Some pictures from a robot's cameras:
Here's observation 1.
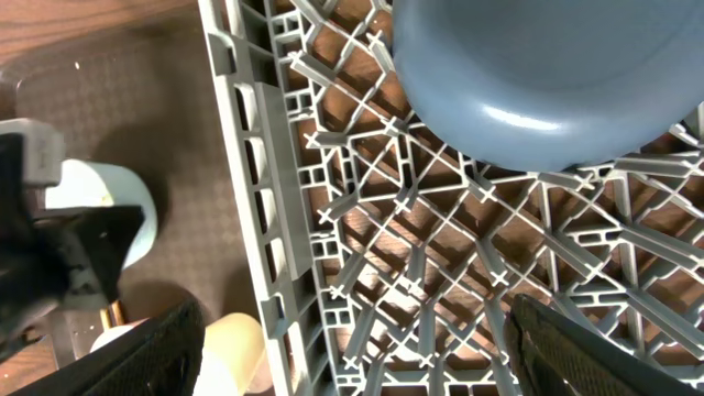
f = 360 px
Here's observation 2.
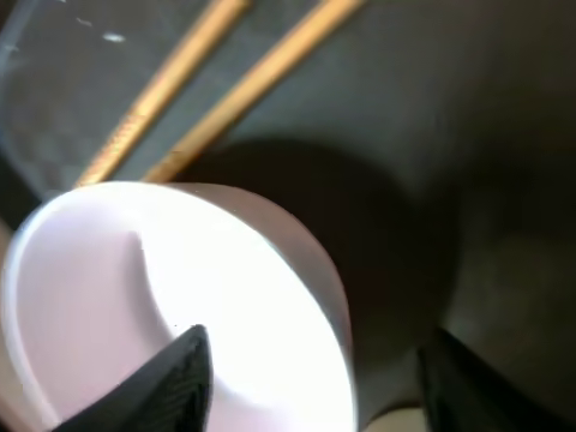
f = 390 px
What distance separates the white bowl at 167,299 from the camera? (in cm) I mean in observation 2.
17.0

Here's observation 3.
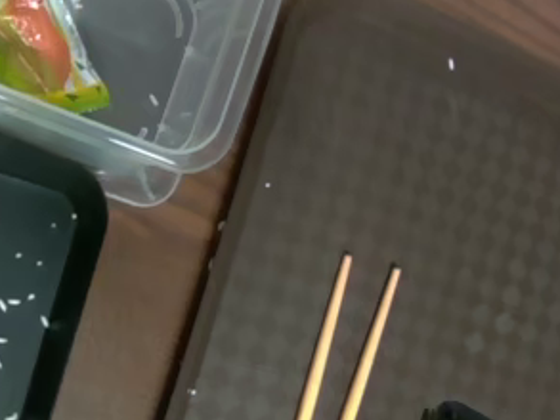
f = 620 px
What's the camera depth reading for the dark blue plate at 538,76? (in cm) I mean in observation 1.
18.8

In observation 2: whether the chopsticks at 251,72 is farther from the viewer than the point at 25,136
No

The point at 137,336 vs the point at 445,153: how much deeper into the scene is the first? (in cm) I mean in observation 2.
5.1

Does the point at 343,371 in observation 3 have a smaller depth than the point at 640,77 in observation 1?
No

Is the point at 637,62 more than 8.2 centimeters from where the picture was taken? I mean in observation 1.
Yes

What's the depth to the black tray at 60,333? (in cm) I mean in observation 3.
29.5

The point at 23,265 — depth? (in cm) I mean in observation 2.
12.5

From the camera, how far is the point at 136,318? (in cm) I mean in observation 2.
16.9

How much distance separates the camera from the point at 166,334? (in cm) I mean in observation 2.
17.4

